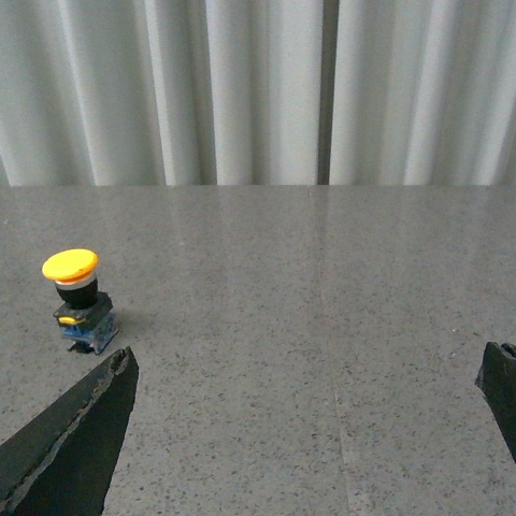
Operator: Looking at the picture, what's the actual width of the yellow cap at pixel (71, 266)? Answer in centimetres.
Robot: 3.8
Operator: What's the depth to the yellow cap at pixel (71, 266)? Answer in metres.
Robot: 0.307
